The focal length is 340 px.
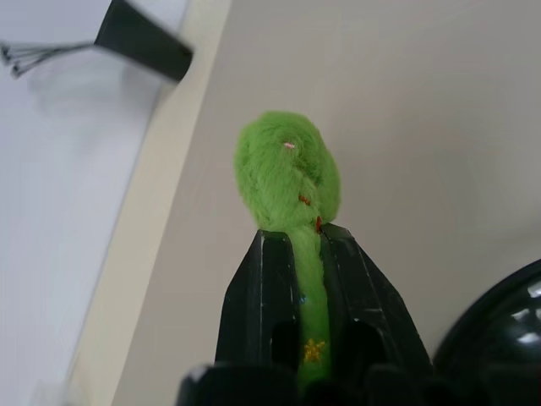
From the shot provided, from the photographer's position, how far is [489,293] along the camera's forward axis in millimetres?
129

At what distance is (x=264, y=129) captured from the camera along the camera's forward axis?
0.10 metres

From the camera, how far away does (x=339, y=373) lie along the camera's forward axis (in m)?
0.06

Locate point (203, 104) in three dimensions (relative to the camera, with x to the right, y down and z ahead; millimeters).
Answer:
(-86, -127, 420)

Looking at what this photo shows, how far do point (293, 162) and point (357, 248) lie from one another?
1.34 inches

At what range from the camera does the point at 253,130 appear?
0.10m

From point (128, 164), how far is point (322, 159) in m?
0.50

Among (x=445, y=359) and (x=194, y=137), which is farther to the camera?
(x=194, y=137)

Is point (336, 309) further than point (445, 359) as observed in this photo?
No

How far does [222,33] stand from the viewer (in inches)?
17.34

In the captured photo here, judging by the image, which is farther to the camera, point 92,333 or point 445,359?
point 92,333

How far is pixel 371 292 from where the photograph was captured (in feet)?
0.21

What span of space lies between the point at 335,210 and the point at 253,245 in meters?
0.04

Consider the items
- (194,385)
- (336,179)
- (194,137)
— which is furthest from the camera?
(194,137)

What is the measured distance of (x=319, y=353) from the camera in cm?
6.4

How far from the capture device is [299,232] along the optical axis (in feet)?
0.28

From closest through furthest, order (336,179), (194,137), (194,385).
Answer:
(194,385) → (336,179) → (194,137)

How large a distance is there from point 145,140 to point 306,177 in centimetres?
51.6

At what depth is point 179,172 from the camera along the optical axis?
41.1cm

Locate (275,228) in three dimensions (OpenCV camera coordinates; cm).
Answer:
(0.1, 0.6, 8.7)

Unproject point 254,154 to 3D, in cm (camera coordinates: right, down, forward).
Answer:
(-0.5, -1.5, 10.0)

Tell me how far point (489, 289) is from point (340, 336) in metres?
0.10

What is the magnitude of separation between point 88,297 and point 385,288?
0.55 meters
